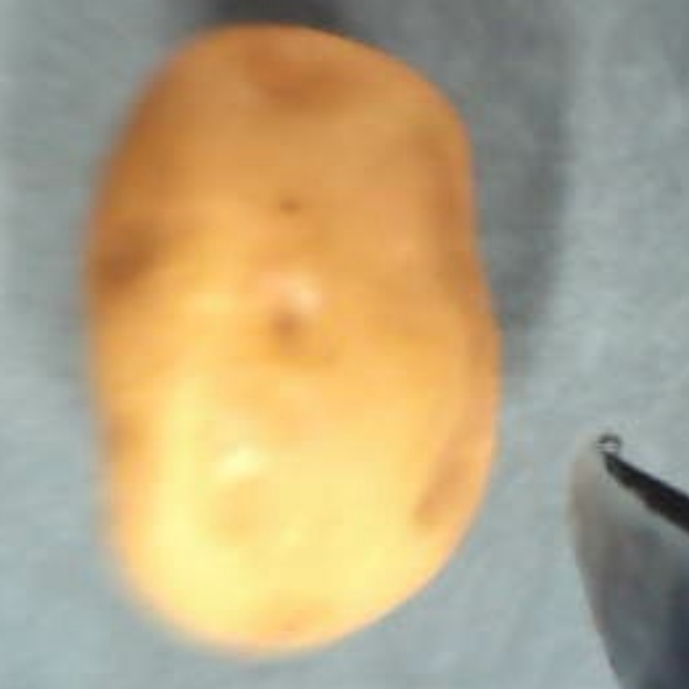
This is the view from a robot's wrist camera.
| the orange-brown potato at column 291, row 333 width, estimated (centimeters) | 6 |
| the orange-brown potato at column 291, row 333 maximum length (centimeters) | 9 |
| depth at the orange-brown potato at column 291, row 333 (centimeters) | 15 |
